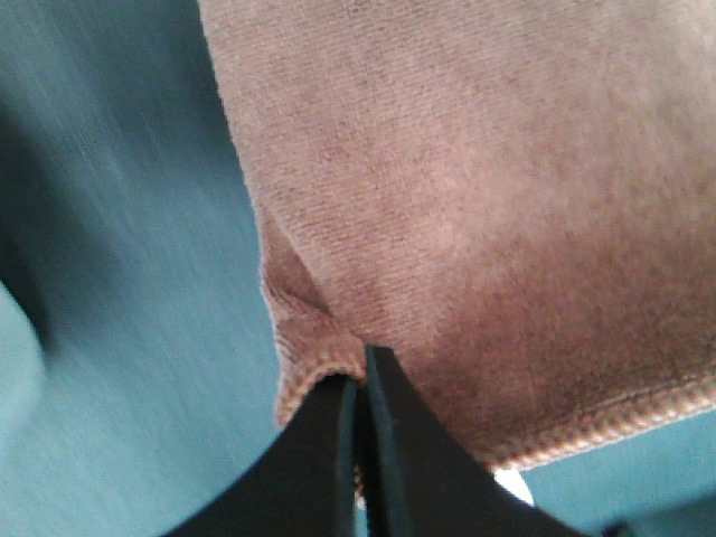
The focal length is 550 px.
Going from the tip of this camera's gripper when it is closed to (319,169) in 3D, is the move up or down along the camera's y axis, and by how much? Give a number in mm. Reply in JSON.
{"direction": "up", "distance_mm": 53}

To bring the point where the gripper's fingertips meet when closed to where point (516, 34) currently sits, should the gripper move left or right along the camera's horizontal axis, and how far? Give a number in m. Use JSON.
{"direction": "right", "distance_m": 0.047}

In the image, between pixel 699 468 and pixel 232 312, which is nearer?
pixel 232 312

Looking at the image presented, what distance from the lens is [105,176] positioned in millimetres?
181

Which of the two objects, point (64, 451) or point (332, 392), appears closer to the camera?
point (332, 392)

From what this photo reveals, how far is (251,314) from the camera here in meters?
0.21

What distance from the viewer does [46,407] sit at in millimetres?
224

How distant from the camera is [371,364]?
0.11 metres

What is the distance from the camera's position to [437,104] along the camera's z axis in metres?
0.16

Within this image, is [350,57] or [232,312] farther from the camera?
[232,312]

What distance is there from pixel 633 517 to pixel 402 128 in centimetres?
23.0

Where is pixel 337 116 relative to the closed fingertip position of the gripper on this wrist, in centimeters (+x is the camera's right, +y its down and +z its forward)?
(-0.5, -6.9, 4.0)

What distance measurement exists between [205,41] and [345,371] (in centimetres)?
11.1

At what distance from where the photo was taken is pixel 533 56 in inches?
6.45

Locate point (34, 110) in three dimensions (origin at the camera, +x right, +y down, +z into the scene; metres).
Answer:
(-0.098, -0.041, 0.170)

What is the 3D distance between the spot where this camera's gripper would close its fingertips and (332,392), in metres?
0.03

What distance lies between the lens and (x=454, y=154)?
0.16 metres

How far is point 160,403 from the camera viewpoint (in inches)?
8.86

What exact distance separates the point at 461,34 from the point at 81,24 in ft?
0.36

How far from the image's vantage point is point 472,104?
0.536ft

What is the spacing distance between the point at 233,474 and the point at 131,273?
106mm

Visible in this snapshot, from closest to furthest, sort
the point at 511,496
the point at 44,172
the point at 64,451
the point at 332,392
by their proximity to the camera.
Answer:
1. the point at 511,496
2. the point at 332,392
3. the point at 44,172
4. the point at 64,451

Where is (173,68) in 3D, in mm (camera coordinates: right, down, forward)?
(-54, -52, 166)

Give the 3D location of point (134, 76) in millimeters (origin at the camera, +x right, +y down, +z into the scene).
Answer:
(-66, -50, 167)

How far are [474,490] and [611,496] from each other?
235 mm

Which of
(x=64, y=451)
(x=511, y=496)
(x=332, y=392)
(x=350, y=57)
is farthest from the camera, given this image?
(x=64, y=451)
